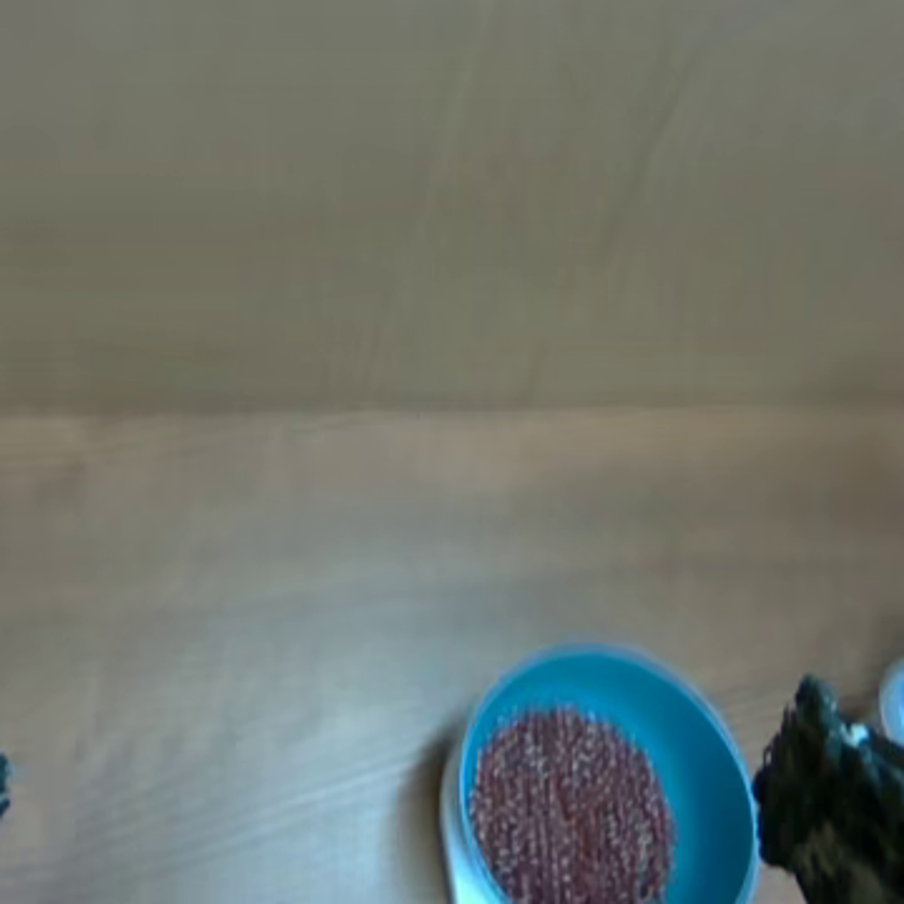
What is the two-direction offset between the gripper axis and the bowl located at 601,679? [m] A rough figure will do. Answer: Right: 0.13 m / down: 0.28 m.
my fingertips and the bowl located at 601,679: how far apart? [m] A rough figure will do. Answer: 0.44 m.
